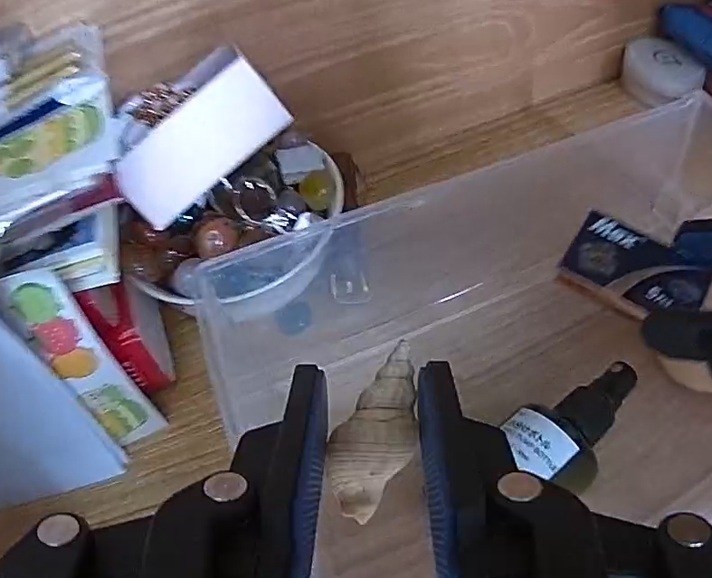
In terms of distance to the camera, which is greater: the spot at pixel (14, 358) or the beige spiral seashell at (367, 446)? The spot at pixel (14, 358)
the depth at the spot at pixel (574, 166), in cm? 22.9 centimetres
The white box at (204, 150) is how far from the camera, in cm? 20.5 centimetres
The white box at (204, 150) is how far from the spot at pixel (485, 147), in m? 0.195 metres
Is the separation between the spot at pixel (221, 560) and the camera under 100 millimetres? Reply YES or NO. YES
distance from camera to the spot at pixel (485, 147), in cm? 33.6 centimetres
